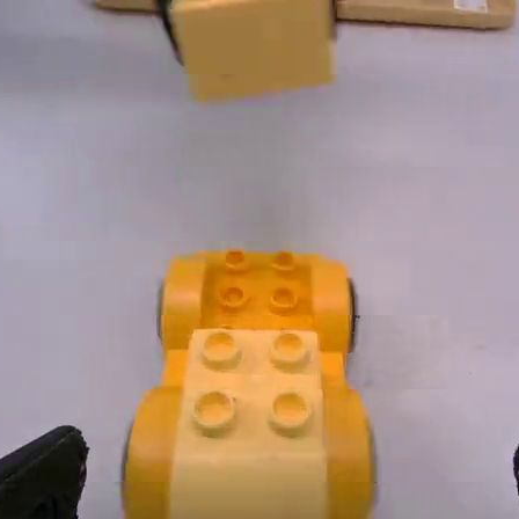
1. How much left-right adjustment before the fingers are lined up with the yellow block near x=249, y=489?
1.1 cm to the left
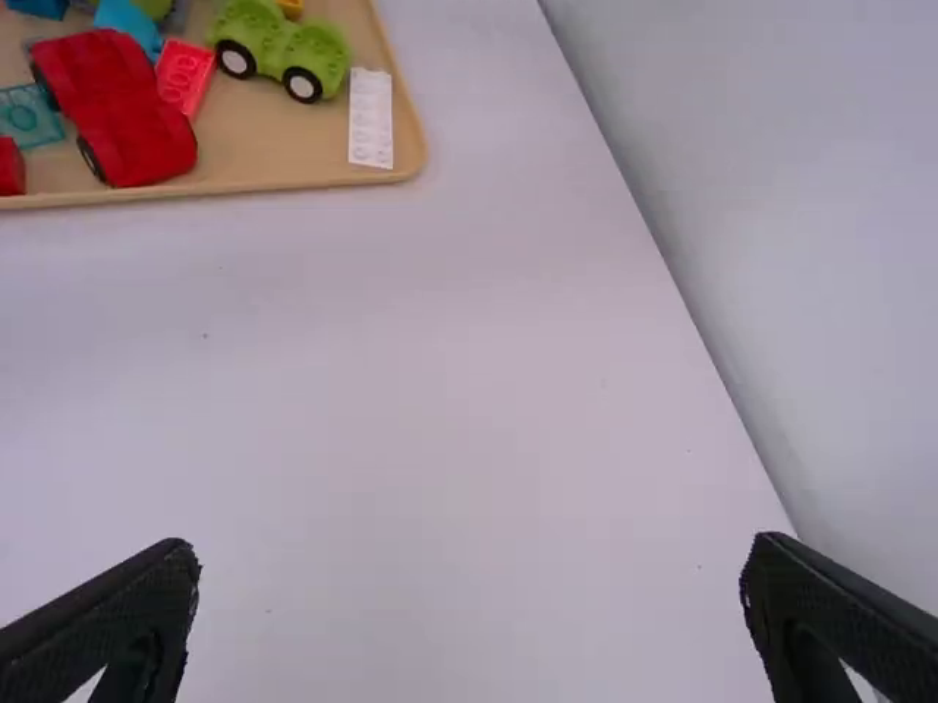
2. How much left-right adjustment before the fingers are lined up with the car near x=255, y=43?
15.3 cm to the left
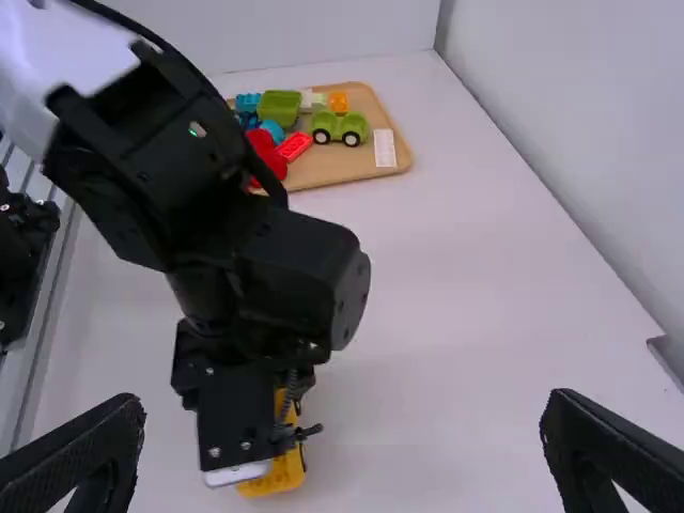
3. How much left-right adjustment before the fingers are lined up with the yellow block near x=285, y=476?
4.8 cm to the left
